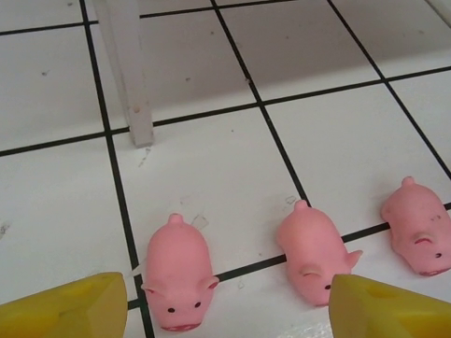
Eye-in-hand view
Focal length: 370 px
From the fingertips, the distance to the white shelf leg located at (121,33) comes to 0.11 m.
